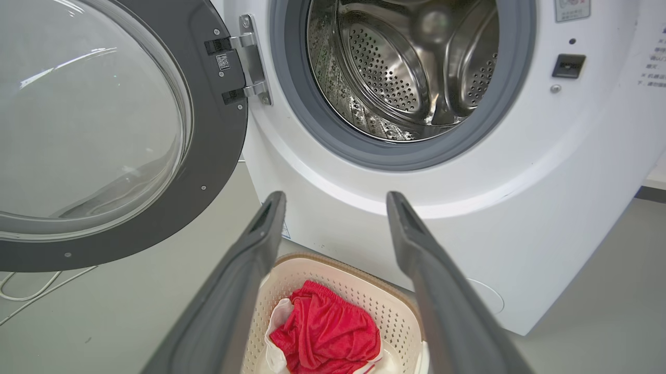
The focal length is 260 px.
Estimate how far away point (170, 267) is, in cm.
72.4
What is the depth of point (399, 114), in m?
0.750
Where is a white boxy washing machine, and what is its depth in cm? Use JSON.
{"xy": [465, 83], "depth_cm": 62.8}
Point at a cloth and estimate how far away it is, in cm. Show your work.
Pixel: (327, 339)
Edges: (269, 327), (376, 327)
Size in the image = 376 - 269 = 107 px
Real size ~ 19.3 cm
Depth = focal length * real size / size in the image = 260 * 19.3 / 107 = 46.9 cm
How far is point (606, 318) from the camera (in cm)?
48.2
